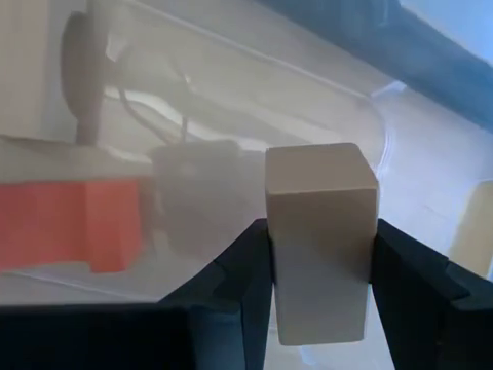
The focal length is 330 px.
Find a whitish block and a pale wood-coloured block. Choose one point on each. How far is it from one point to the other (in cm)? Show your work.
Whitish block: at (320, 181), depth ≈ 9.0 cm
Pale wood-coloured block: at (10, 30), depth ≈ 10.1 cm
Offset in the image plane ≈ 10.4 cm
Depth offset = 10.1 − 9.0 = 1.1 cm
Distance = √(offset in the image plane² + depth offset²) = √(10.4² + 1.1²) = 10.5 cm
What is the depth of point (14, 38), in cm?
10.1
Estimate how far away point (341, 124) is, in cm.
15.8
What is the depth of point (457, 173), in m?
0.172
